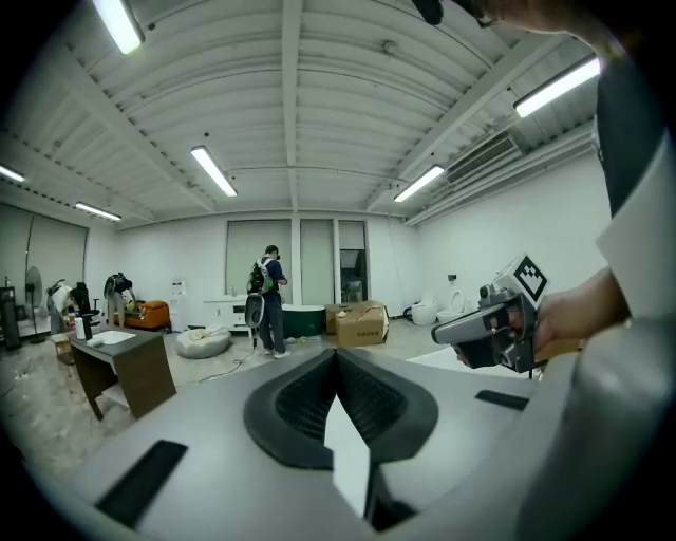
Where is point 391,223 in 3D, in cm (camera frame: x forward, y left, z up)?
(408.8, -157.1, 133.4)

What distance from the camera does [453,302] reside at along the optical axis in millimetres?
2803

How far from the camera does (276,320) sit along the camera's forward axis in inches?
85.22

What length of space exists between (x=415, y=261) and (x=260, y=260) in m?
3.898

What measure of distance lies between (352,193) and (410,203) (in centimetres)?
151.2

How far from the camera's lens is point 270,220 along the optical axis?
3586 millimetres

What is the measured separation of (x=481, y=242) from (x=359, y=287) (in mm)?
2882

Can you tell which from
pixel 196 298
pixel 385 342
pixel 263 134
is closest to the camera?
pixel 263 134

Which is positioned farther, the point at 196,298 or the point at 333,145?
the point at 196,298

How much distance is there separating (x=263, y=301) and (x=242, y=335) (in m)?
1.533

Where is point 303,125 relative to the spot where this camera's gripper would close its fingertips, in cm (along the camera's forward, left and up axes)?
(134.9, 36.1, 179.0)

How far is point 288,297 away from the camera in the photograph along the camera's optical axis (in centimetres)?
358.6

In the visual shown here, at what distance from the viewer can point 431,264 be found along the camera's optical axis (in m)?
3.752

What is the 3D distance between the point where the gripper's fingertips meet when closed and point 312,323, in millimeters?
3114

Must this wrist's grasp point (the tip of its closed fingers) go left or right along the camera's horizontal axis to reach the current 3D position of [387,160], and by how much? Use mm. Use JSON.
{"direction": "right", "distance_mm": 823}

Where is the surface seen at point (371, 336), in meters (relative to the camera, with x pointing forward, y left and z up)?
(2.469, -0.617, -1.059)

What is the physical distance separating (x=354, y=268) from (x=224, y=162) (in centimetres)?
347.1

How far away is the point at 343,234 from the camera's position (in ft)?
13.083

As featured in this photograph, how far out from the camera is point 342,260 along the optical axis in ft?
13.010

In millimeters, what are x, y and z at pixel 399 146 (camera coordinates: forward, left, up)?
(1781, -922, 1761)

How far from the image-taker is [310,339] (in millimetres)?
2829

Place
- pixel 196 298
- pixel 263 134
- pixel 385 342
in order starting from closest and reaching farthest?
pixel 263 134
pixel 385 342
pixel 196 298

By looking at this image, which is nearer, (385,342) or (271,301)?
(271,301)

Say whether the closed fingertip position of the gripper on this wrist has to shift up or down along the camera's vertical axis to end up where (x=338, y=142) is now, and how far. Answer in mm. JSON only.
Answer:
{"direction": "up", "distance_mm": 1794}

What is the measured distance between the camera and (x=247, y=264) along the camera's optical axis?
3474 mm

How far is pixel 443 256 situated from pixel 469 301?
49.91 inches

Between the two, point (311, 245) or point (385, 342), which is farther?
point (311, 245)
